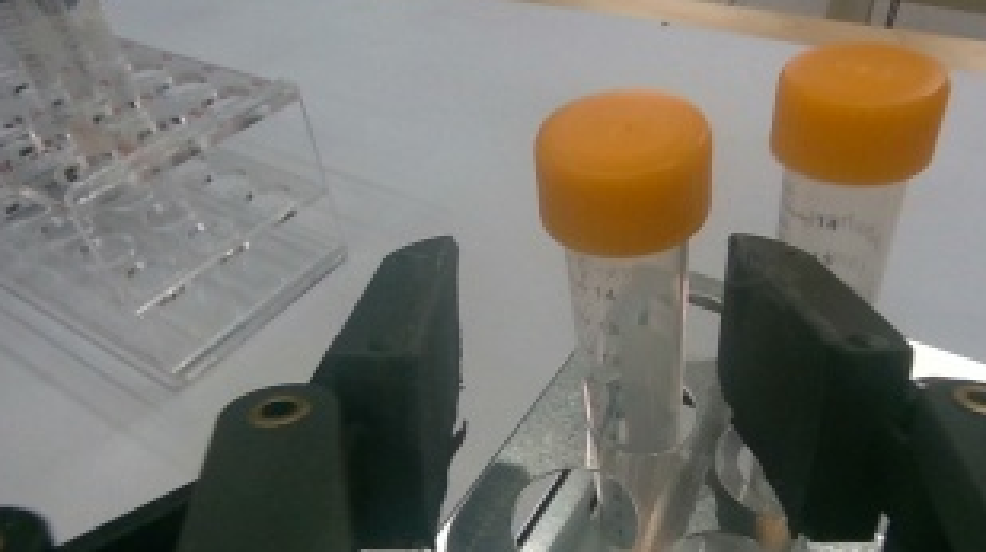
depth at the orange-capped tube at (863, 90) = 0.086 m
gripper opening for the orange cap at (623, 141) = 0.020 m
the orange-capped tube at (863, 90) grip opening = 0.017 m
